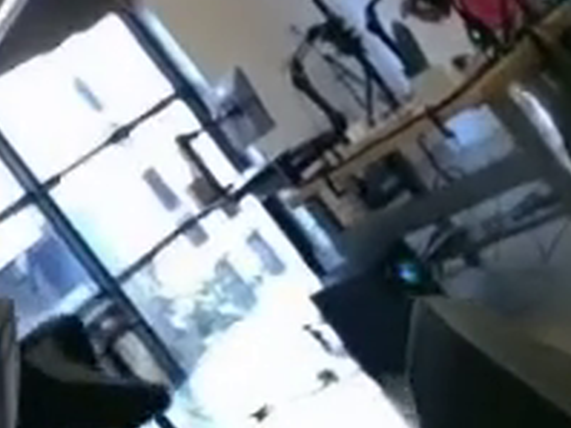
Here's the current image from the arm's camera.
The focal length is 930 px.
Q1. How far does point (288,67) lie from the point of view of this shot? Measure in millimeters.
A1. 4642 mm

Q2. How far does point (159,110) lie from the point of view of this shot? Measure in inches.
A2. 184.7 in

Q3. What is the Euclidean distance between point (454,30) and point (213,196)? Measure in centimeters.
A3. 151.7 cm

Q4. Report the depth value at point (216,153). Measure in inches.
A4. 183.8 in

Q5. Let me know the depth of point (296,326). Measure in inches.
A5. 181.6 in

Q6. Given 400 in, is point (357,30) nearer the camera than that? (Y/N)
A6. Y

